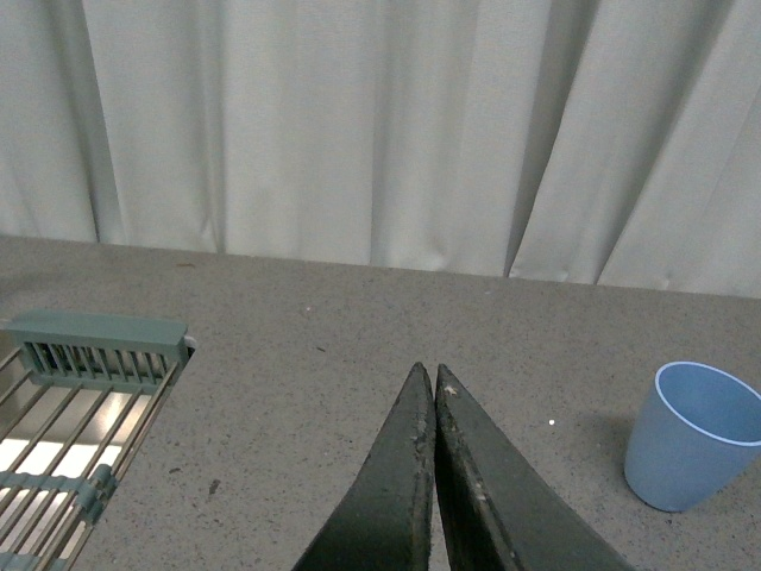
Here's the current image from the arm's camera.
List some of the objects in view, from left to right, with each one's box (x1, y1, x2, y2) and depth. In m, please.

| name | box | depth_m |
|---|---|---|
| white curtain | [0, 0, 761, 296] | 0.543 |
| green metal rack | [0, 309, 193, 571] | 0.484 |
| blue cup | [624, 362, 761, 512] | 0.378 |

